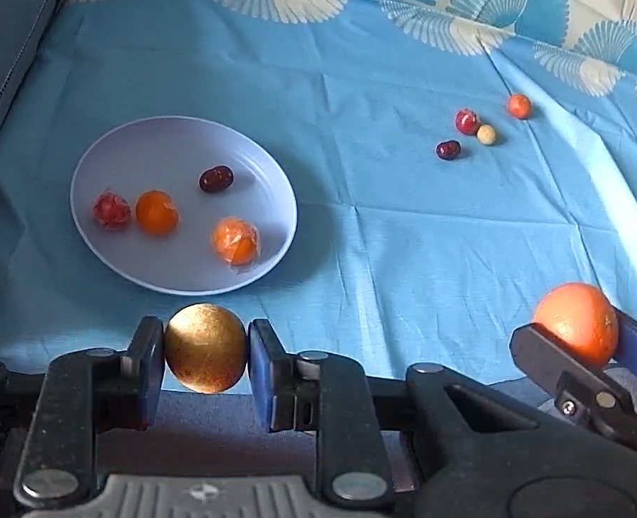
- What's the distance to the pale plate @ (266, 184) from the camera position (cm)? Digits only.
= 48.8
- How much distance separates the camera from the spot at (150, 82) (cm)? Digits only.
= 54.0
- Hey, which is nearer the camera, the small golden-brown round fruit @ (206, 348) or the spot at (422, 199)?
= small golden-brown round fruit @ (206, 348)
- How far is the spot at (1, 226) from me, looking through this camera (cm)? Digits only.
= 37.7
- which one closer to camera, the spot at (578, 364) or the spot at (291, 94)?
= spot at (578, 364)
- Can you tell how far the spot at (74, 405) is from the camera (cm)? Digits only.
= 7.7
